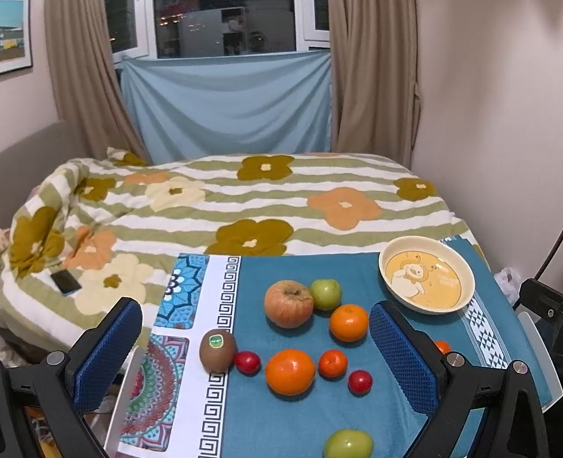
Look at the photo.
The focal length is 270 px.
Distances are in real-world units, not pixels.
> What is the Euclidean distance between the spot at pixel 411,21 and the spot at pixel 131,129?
approx. 181.8 cm
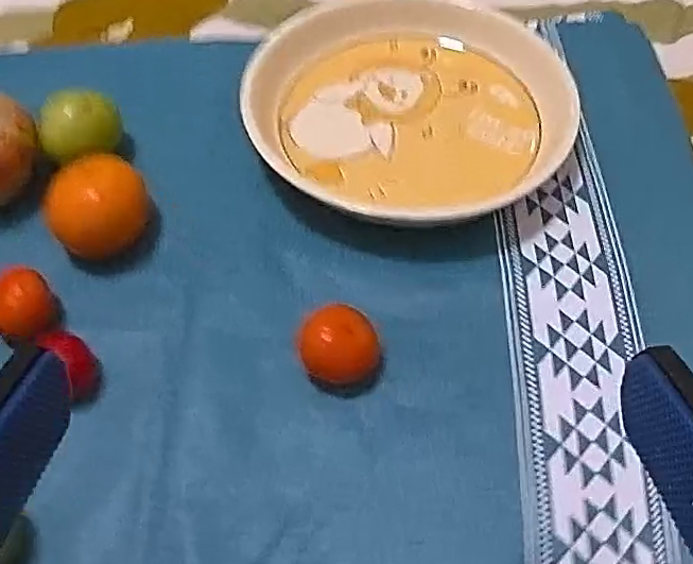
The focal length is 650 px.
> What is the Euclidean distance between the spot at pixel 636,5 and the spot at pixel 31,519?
approx. 83.2 cm
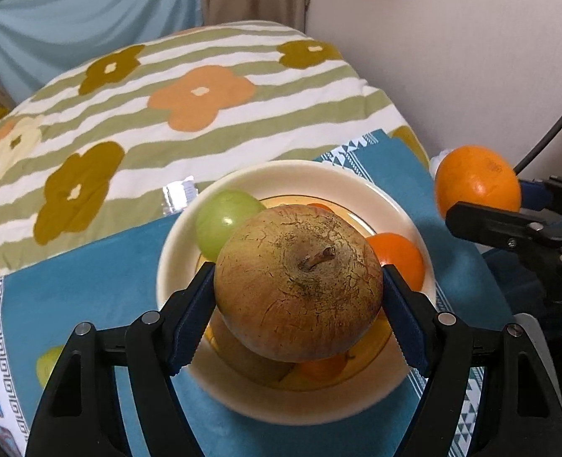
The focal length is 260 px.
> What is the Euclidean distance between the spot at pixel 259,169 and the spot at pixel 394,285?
approx. 15.0 cm
